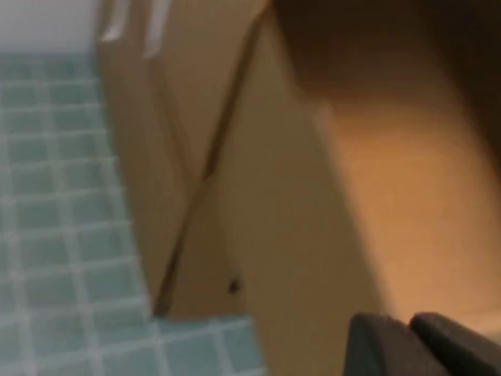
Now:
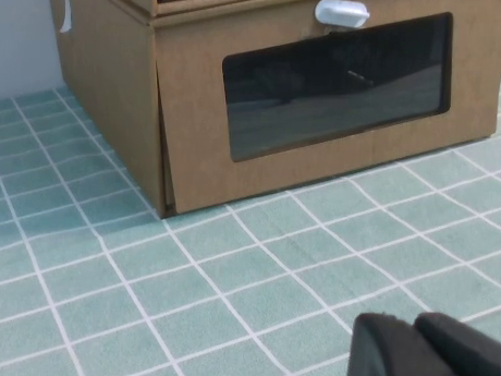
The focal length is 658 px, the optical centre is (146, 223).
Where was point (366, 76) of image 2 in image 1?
hidden
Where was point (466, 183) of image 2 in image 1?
hidden
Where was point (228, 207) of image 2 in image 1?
[214, 318]
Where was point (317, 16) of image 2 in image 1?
hidden
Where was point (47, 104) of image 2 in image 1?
[64, 84]
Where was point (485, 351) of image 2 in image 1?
on the gripper
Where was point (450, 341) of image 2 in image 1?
on the gripper
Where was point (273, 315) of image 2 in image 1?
out of view
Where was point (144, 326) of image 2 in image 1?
out of view
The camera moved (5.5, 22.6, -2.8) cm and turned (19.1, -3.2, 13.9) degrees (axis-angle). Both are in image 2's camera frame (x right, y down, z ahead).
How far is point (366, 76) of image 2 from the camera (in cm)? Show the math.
Match in image 1: hidden, so can't triangulate
Estimated depth: about 47.3 cm
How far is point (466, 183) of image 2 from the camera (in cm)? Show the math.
Match in image 1: hidden, so can't triangulate
Estimated depth: about 48.3 cm
